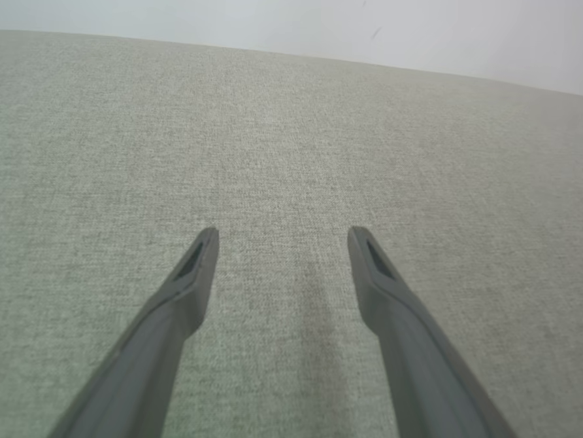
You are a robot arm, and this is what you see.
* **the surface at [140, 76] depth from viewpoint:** 230 millimeters
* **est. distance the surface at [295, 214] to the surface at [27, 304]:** 114 millimeters
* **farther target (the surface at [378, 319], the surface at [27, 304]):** the surface at [27, 304]
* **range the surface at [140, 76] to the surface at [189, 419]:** 230 millimeters
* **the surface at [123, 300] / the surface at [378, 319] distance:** 91 millimeters
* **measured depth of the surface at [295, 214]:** 156 millimeters
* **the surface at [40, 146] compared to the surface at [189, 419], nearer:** the surface at [189, 419]
